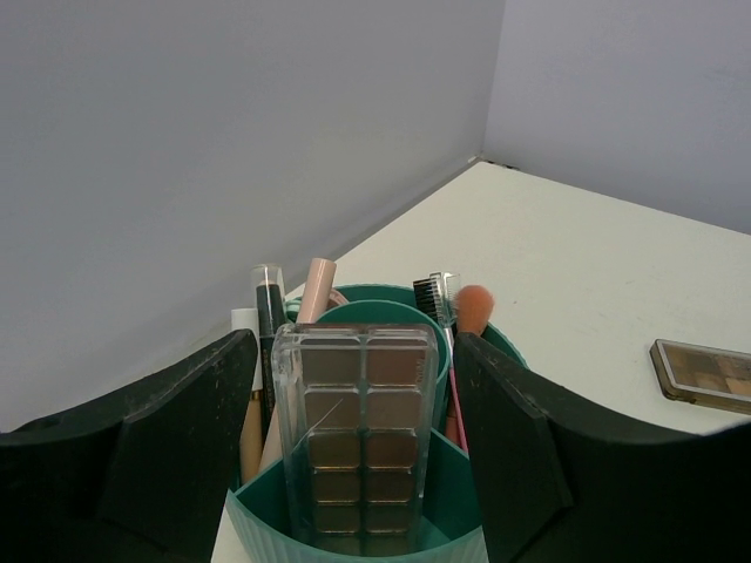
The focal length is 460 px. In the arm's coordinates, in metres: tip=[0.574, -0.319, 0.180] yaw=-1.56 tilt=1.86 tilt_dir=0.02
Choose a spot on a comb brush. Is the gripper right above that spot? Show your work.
Comb brush: at (437, 296)
Spot straight below the gripper: (354, 340)
Offset right in the image ≈ 0.039 m
Offset up in the image ≈ 0.082 m
Image right, in the arm's axes = (cos(yaw), sin(yaw)) = (cos(-1.56), sin(-1.56)) = (0.011, -1.000)
Image up, in the arm's axes = (-sin(yaw), cos(yaw)) = (1.000, 0.011)
Move = offset right × image right + offset up × image up = 0.039 × (0.011, -1.000) + 0.082 × (1.000, 0.011) = (0.082, -0.038) m
Target = tip + move = (0.574, -0.319) + (0.082, -0.038) = (0.656, -0.357) m
Length of the move = √(0.082² + (-0.038)²) = 0.090 m
Lined up (within 0.02 m)? 0.090 ≥ 0.02, so no
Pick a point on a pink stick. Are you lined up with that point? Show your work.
Pink stick: at (313, 287)
Spot straight below the gripper: (354, 340)
Offset right in the image ≈ -0.023 m
Offset up in the image ≈ 0.074 m
Image right, in the arm's axes = (cos(yaw), sin(yaw)) = (cos(-1.56), sin(-1.56)) = (0.011, -1.000)
Image up, in the arm's axes = (-sin(yaw), cos(yaw)) = (1.000, 0.011)
Move = offset right × image right + offset up × image up = -0.023 × (0.011, -1.000) + 0.074 × (1.000, 0.011) = (0.074, 0.024) m
Target = tip + move = (0.574, -0.319) + (0.074, 0.024) = (0.648, -0.295) m
Length of the move = √(0.074² + 0.024²) = 0.078 m
Lined up (within 0.02 m)? 0.078 ≥ 0.02, so no
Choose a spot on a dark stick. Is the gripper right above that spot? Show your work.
Dark stick: at (269, 307)
Spot straight below the gripper: (354, 340)
Offset right in the image ≈ -0.047 m
Offset up in the image ≈ 0.077 m
Image right, in the arm's axes = (cos(yaw), sin(yaw)) = (cos(-1.56), sin(-1.56)) = (0.011, -1.000)
Image up, in the arm's axes = (-sin(yaw), cos(yaw)) = (1.000, 0.011)
Move = offset right × image right + offset up × image up = -0.047 × (0.011, -1.000) + 0.077 × (1.000, 0.011) = (0.076, 0.048) m
Target = tip + move = (0.574, -0.319) + (0.076, 0.048) = (0.650, -0.271) m
Length of the move = √(0.076² + 0.048²) = 0.090 m
Lined up (within 0.02 m)? 0.090 ≥ 0.02, so no
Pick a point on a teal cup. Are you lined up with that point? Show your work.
Teal cup: at (460, 542)
Spot straight below the gripper: (354, 340)
Offset right in the image ≈ 0.038 m
Offset up in the image ≈ -0.033 m
Image right, in the arm's axes = (cos(yaw), sin(yaw)) = (cos(-1.56), sin(-1.56)) = (0.011, -1.000)
Image up, in the arm's axes = (-sin(yaw), cos(yaw)) = (1.000, 0.011)
Move = offset right × image right + offset up × image up = 0.038 × (0.011, -1.000) + (-0.033) × (1.000, 0.011) = (-0.033, -0.038) m
Target = tip + move = (0.574, -0.319) + (-0.033, -0.038) = (0.541, -0.357) m
Length of the move = √((-0.033)² + (-0.038)²) = 0.050 m
Lined up (within 0.02 m)? 0.050 ≥ 0.02, so no
